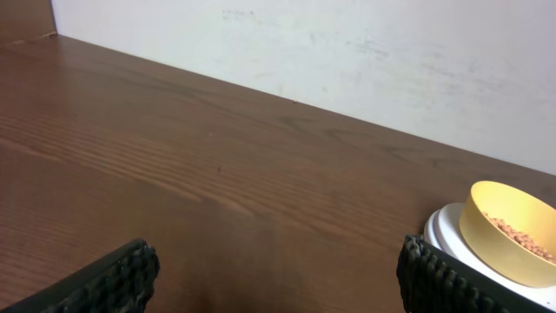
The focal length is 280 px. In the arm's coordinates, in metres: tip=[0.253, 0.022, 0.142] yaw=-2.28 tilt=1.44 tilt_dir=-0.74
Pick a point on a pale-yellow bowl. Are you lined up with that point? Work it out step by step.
Pale-yellow bowl: pixel (495, 198)
Spot straight below the gripper: below the picture
Error right in the picture ~ 0.288 m
Error up in the picture ~ 0.192 m
Picture right, in the arm's axes = (cos(yaw), sin(yaw)) = (cos(-2.28), sin(-2.28)) = (-0.651, -0.759)
Picture up, in the arm's axes = (-sin(yaw), cos(yaw)) = (0.759, -0.651)
Move = error right * picture right + error up * picture up = 0.288 * (-0.651, -0.759) + 0.192 * (0.759, -0.651) = (-0.042, -0.344) m
Target = tip + move = (0.253, 0.022) + (-0.042, -0.344) = (0.211, -0.322) m
Distance to move = sqrt((-0.042)**2 + (-0.344)**2) = 0.347 m
Lined up (within 0.02 m)? 0.347 >= 0.02, so no
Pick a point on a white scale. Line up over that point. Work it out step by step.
White scale: pixel (443, 234)
Spot straight below the gripper: below the picture
Error right in the picture ~ 0.218 m
Error up in the picture ~ 0.153 m
Picture right, in the arm's axes = (cos(yaw), sin(yaw)) = (cos(-2.28), sin(-2.28)) = (-0.651, -0.759)
Picture up, in the arm's axes = (-sin(yaw), cos(yaw)) = (0.759, -0.651)
Move = error right * picture right + error up * picture up = 0.218 * (-0.651, -0.759) + 0.153 * (0.759, -0.651) = (-0.026, -0.265) m
Target = tip + move = (0.253, 0.022) + (-0.026, -0.265) = (0.227, -0.243) m
Distance to move = sqrt((-0.026)**2 + (-0.265)**2) = 0.266 m
Lined up before moving (within 0.02 m)? 0.266 >= 0.02, so no
